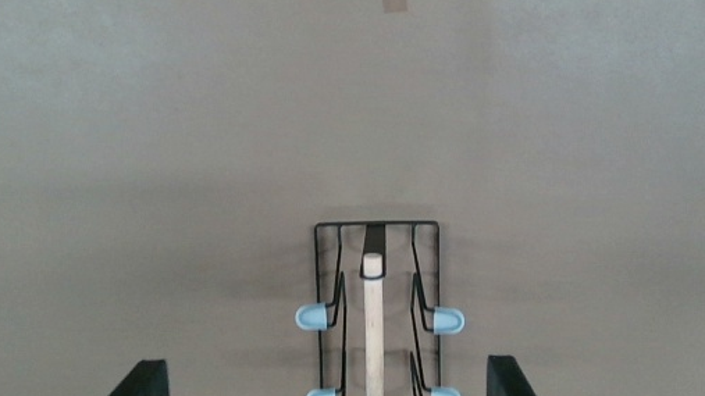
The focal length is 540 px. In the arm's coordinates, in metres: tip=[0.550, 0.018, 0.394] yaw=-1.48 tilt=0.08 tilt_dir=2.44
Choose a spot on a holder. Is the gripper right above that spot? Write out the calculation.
Holder: at (370, 353)
Spot straight below the gripper: (376, 168)
Offset right in the image ≈ 0.000 m
Offset up in the image ≈ -0.115 m
Image right, in the arm's axes = (cos(yaw), sin(yaw)) = (cos(-1.48), sin(-1.48)) = (0.091, -0.996)
Image up, in the arm's axes = (-sin(yaw), cos(yaw)) = (0.996, 0.091)
Move = offset right * image right + offset up * image up = 0.000 * (0.091, -0.996) + (-0.115) * (0.996, 0.091) = (-0.115, -0.010) m
Target = tip + move = (0.550, 0.018) + (-0.115, -0.010) = (0.435, 0.008) m
Distance to move = sqrt((-0.115)^2 + (-0.010)^2) = 0.115 m
Lined up (within 0.02 m)? 0.115 >= 0.02, so no
